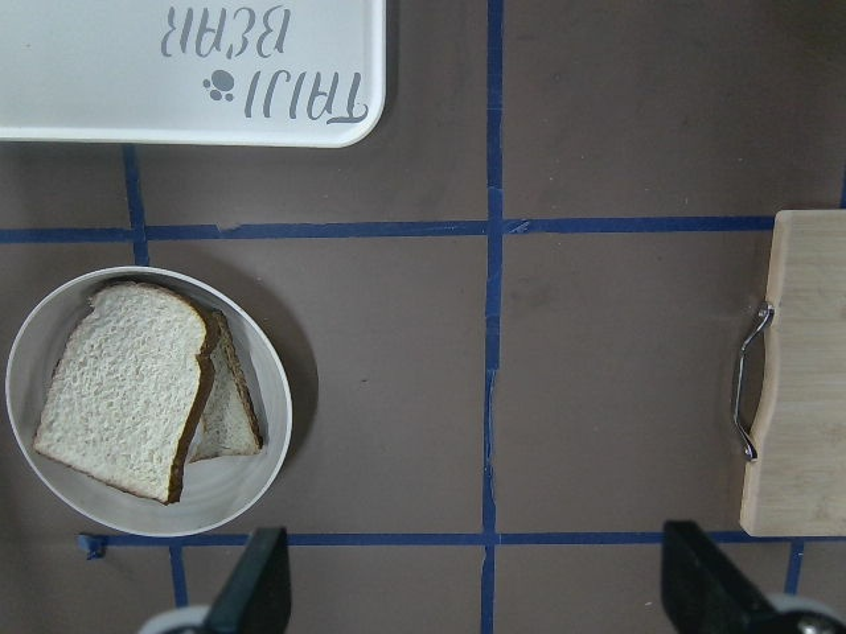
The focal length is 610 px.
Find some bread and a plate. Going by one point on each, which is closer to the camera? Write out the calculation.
Bread: pixel (134, 377), depth ~ 40.7 cm
Plate: pixel (225, 485), depth ~ 45.4 cm
Depths: 40.7 < 45.4
Closer: bread
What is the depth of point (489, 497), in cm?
46.5
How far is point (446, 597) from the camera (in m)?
0.486
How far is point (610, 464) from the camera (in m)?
0.457
